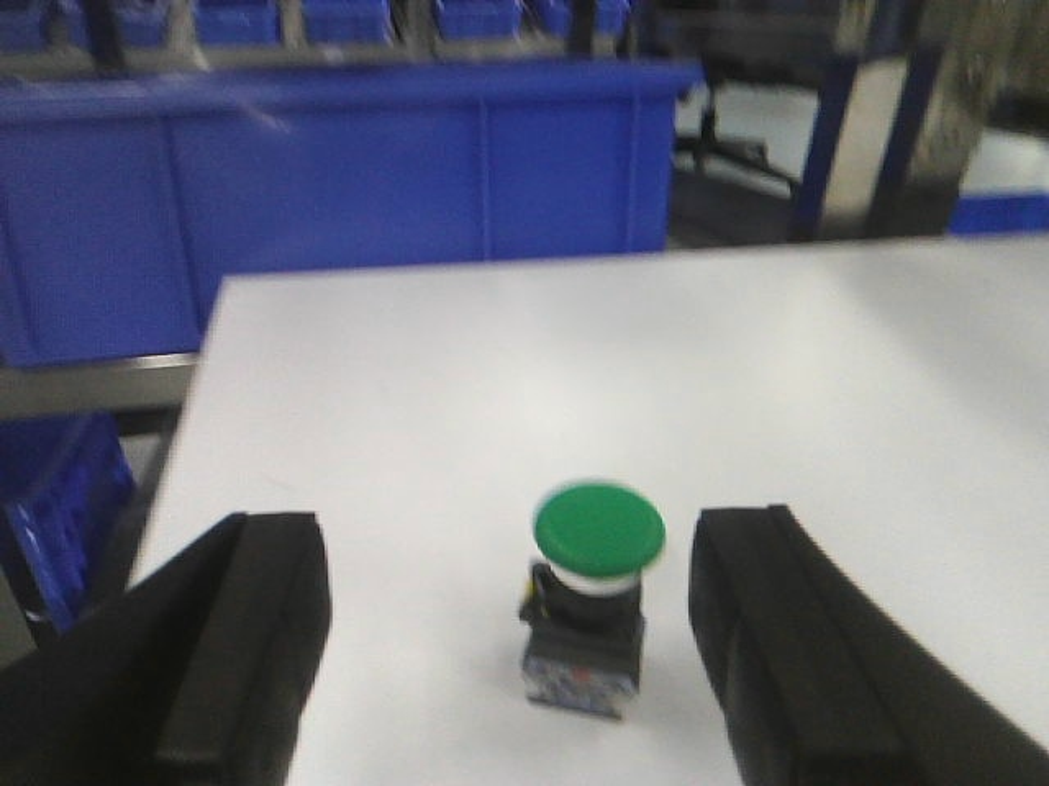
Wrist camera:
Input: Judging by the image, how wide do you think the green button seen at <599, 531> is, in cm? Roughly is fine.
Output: Around 4 cm
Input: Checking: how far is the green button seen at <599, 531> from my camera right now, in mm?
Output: Around 219 mm
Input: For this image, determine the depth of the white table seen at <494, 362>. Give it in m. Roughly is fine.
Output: Around 0.43 m
